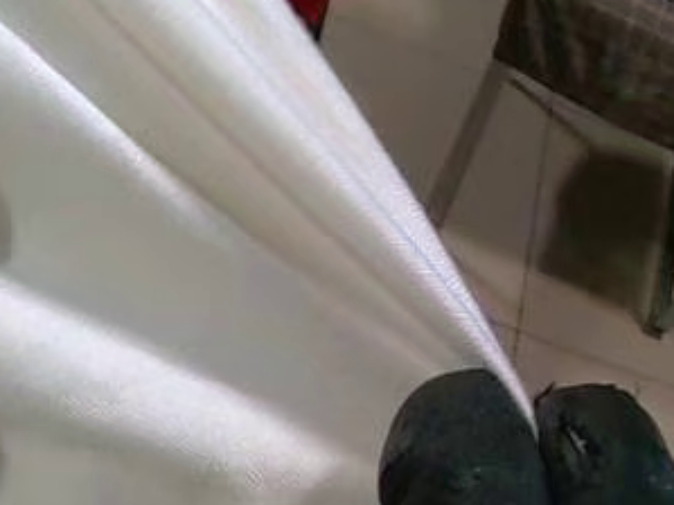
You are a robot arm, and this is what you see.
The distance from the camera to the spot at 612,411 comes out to 81 mm.
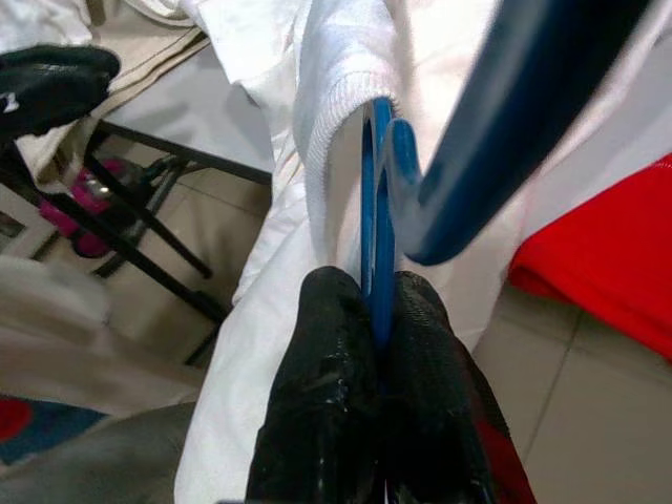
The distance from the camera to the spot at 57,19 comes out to 361 mm.
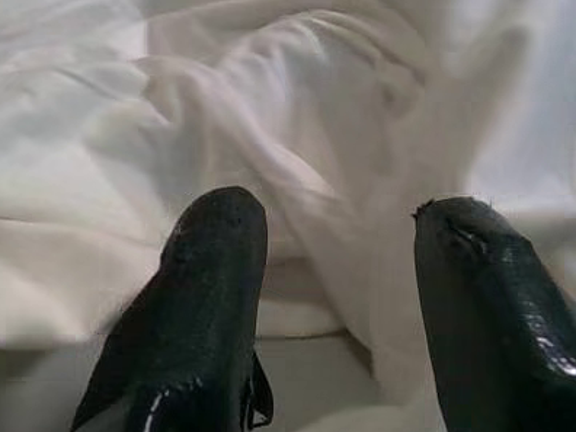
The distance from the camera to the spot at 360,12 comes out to 216 mm.
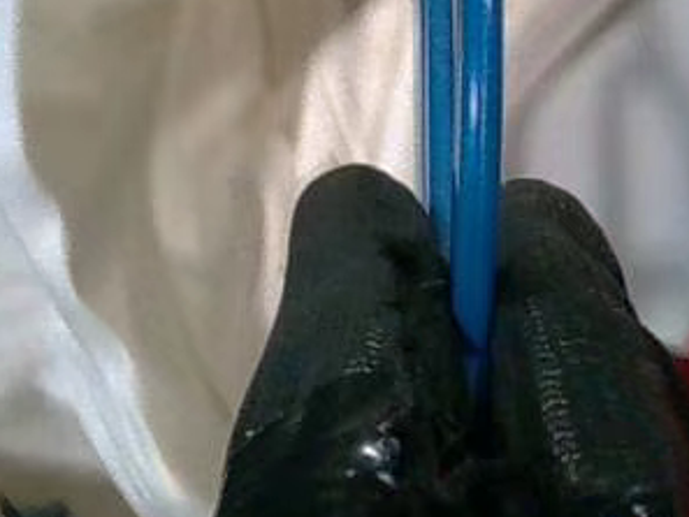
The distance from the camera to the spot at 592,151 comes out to 199 mm.
